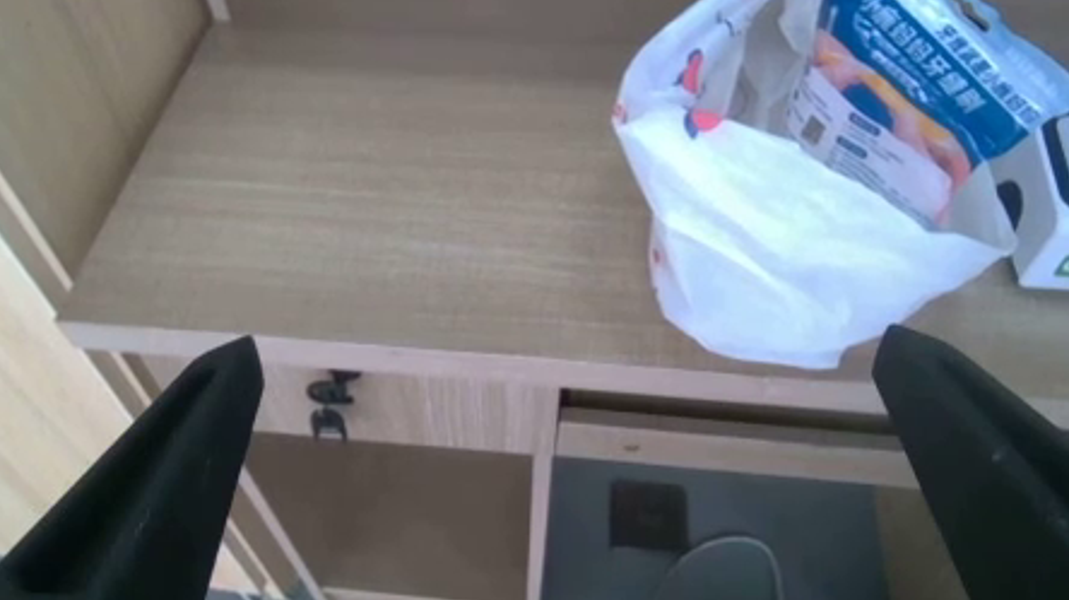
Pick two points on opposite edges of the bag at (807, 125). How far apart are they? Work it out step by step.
Real size ≈ 23.6 cm
Edges: (700, 0), (948, 290)
Size in the image = √((948 - 700)² + (290 - 0)²) = 382 px
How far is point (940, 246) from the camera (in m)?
0.42
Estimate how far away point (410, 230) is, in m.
0.54
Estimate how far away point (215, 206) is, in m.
0.55
